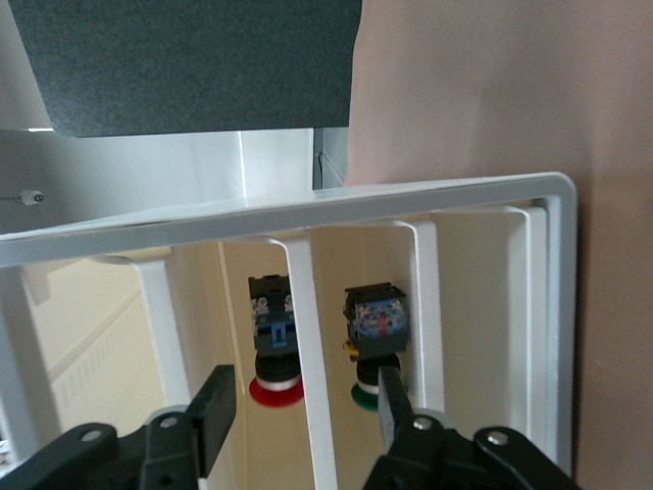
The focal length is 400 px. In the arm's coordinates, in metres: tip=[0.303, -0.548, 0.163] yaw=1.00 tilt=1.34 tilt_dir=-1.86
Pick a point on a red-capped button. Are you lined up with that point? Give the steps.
Red-capped button: at (273, 352)
Where the gripper would land, going straight down: (630, 337)
Error right in the picture: about -0.066 m
Error up in the picture: about -0.022 m
Picture right, in the arm's axes = (cos(yaw), sin(yaw)) = (cos(1.00), sin(1.00)) = (0.540, 0.841)
Picture up, in the arm's axes = (-sin(yaw), cos(yaw)) = (-0.841, 0.540)
Move = error right * picture right + error up * picture up = -0.066 * (0.540, 0.841) + (-0.022) * (-0.841, 0.540) = (-0.017, -0.067) m
New position = tip + move = (0.303, -0.548) + (-0.017, -0.067) = (0.286, -0.615) m
Length of the move = sqrt((-0.017)^2 + (-0.067)^2) = 0.069 m
Lined up (within 0.02 m)? 0.069 >= 0.02, so no
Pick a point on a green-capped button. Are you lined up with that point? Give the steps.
Green-capped button: at (375, 337)
Where the gripper would land, going straight down: (630, 337)
Error right in the picture: about -0.071 m
Error up in the picture: about -0.025 m
Picture right, in the arm's axes = (cos(yaw), sin(yaw)) = (cos(1.00), sin(1.00)) = (0.540, 0.841)
Picture up, in the arm's axes = (-sin(yaw), cos(yaw)) = (-0.841, 0.540)
Move = error right * picture right + error up * picture up = -0.071 * (0.540, 0.841) + (-0.025) * (-0.841, 0.540) = (-0.017, -0.073) m
New position = tip + move = (0.303, -0.548) + (-0.017, -0.073) = (0.286, -0.621) m
Length of the move = sqrt((-0.017)^2 + (-0.073)^2) = 0.075 m
Lined up (within 0.02 m)? 0.075 >= 0.02, so no
